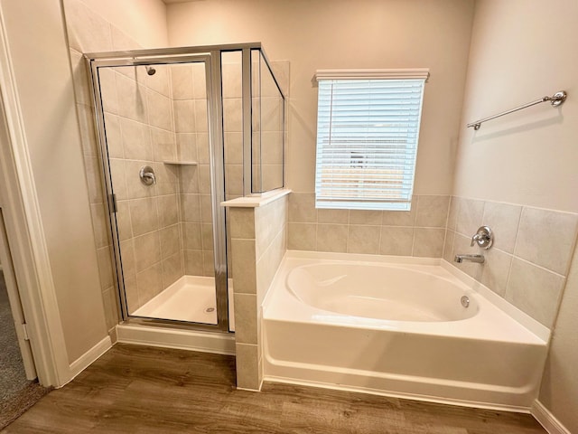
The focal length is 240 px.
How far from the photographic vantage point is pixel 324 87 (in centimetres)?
196

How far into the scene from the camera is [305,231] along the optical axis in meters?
2.21

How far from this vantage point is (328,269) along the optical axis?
2090 mm

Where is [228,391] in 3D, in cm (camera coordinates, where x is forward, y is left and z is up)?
(130, 33, -95)

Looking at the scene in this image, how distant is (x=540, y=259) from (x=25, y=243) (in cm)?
252

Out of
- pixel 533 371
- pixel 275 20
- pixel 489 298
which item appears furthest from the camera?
pixel 275 20

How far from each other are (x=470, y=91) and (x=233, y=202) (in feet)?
6.36

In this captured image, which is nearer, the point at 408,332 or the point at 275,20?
the point at 408,332

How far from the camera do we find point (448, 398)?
1.24 m

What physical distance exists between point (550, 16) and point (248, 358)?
2293 mm

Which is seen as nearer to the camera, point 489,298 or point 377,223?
point 489,298

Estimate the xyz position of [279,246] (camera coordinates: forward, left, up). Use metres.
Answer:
(1.88, 0.07, -0.23)

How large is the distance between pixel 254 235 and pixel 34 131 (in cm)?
117

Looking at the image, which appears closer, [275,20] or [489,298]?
[489,298]

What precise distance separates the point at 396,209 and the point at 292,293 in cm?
117

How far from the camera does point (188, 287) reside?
229 cm

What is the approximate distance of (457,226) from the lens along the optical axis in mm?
1886

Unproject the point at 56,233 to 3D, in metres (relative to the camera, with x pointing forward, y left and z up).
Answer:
(1.26, 1.22, -0.09)

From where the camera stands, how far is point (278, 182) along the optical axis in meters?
1.91

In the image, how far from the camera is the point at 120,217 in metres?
1.65

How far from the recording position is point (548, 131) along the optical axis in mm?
1166

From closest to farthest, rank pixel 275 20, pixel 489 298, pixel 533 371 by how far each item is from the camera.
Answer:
1. pixel 533 371
2. pixel 489 298
3. pixel 275 20

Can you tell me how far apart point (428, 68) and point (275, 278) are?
1981 mm
